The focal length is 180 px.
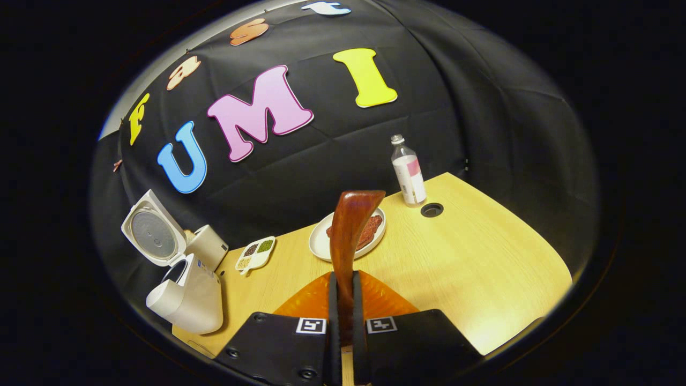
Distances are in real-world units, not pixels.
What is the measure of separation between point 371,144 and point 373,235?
0.36m

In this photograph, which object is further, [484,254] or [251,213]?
[251,213]

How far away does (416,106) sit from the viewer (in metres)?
0.51

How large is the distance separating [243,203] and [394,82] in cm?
77.0

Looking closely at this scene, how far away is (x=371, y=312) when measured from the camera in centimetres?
7.5

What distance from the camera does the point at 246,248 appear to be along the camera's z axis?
0.53m

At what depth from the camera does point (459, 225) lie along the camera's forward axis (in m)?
0.28

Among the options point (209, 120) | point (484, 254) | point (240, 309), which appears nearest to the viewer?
point (484, 254)

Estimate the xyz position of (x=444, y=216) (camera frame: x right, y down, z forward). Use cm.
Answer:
(21.6, 4.7, 32.5)

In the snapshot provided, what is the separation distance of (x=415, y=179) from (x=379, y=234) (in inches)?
6.11

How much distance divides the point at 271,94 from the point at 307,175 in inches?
13.99

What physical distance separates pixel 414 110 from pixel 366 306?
2.158ft

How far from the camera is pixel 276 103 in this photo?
465mm

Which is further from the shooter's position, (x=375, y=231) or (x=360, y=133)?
(x=360, y=133)

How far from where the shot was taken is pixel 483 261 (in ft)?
0.61

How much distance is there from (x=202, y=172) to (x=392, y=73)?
85.2 centimetres

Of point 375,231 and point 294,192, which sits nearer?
point 375,231

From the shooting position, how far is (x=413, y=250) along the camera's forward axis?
28.7 centimetres

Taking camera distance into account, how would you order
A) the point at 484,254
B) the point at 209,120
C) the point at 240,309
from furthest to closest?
1. the point at 209,120
2. the point at 240,309
3. the point at 484,254

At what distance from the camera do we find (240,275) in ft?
1.33

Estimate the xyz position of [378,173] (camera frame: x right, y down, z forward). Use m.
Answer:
(0.123, -0.096, 0.603)

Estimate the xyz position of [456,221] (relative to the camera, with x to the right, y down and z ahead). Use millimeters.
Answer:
(230, 56, 295)

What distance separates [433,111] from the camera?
20.49 inches
